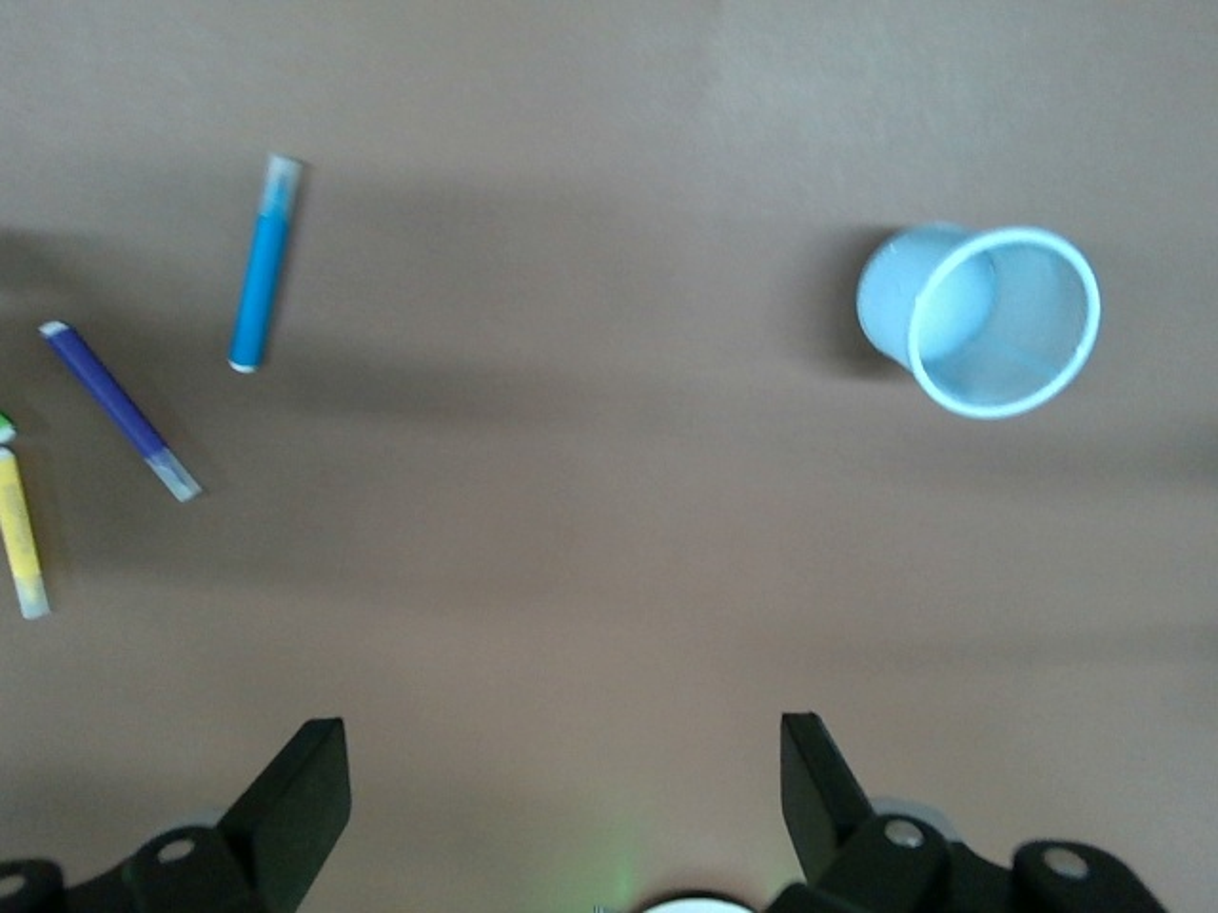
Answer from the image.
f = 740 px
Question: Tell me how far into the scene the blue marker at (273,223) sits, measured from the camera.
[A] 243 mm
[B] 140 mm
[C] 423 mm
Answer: C

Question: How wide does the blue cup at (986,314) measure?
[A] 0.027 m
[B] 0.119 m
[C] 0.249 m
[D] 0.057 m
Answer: B

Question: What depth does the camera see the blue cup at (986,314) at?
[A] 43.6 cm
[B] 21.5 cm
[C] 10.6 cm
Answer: A

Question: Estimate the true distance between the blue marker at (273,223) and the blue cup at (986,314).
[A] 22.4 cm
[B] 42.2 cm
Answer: B

